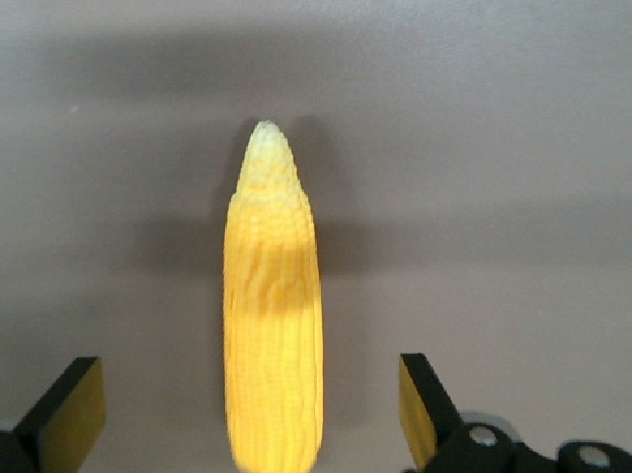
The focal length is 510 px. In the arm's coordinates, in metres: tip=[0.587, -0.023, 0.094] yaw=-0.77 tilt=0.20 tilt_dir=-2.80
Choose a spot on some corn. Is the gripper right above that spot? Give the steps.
Corn: at (272, 280)
Spot straight below the gripper: (271, 278)
Offset right in the picture ≈ 0.001 m
Offset up in the picture ≈ -0.002 m
Picture right, in the arm's axes = (cos(yaw), sin(yaw)) = (cos(-0.77), sin(-0.77)) = (0.718, -0.696)
Picture up, in the arm's axes = (-sin(yaw), cos(yaw)) = (0.696, 0.718)
Move = offset right × picture right + offset up × picture up = 0.001 × (0.718, -0.696) + (-0.002) × (0.696, 0.718) = (-0.001, -0.002) m
Goal = tip + move = (0.587, -0.023) + (-0.001, -0.002) = (0.586, -0.025) m
Length of the move = √((-0.001)² + (-0.002)²) = 0.002 m
Lined up (within 0.02 m)? 0.002 < 0.02, so yes
